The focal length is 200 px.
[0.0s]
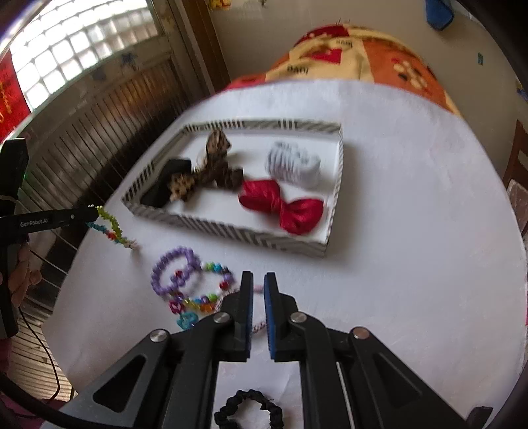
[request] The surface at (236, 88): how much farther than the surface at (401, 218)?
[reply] The front-to-back separation from the surface at (401, 218) back to the surface at (236, 88) is 206 millimetres.
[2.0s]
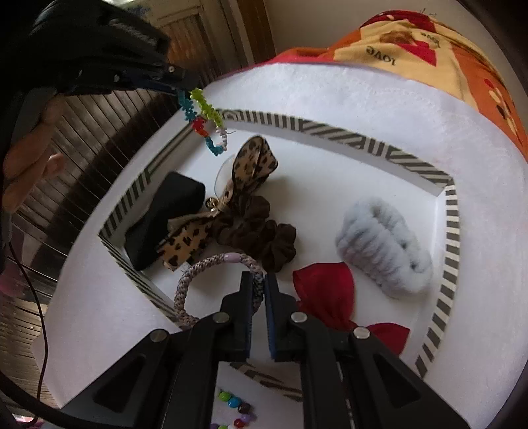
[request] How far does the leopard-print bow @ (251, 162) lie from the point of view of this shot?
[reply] From the lens, the leopard-print bow @ (251, 162) is about 170 millimetres away.
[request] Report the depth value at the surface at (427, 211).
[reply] As far as I can tell, the surface at (427, 211) is 152 millimetres from the camera.
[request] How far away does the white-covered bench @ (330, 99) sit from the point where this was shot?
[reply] The z-distance from the camera to the white-covered bench @ (330, 99) is 217 millimetres.
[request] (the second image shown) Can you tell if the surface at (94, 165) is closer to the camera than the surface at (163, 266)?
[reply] Nope.
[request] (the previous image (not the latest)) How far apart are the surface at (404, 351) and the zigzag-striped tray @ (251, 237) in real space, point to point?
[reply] The Euclidean distance from the surface at (404, 351) to the zigzag-striped tray @ (251, 237) measures 210 millimetres.
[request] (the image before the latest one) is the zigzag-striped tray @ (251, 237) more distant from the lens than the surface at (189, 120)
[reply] Nope.
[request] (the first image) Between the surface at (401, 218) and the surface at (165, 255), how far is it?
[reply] Straight-line distance, the surface at (165, 255) to the surface at (401, 218): 310 millimetres.
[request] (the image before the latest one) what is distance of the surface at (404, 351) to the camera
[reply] The photo places the surface at (404, 351) at a depth of 129 millimetres.
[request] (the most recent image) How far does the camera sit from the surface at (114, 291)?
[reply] The surface at (114, 291) is at a depth of 183 millimetres.
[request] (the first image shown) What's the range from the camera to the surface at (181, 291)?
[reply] The surface at (181, 291) is at a depth of 216 millimetres.
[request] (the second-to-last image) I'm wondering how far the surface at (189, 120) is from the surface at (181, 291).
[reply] The estimated distance from the surface at (189, 120) to the surface at (181, 291) is 433 millimetres.
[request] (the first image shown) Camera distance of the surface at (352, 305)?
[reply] Seen from the camera, the surface at (352, 305) lies at a depth of 173 millimetres.
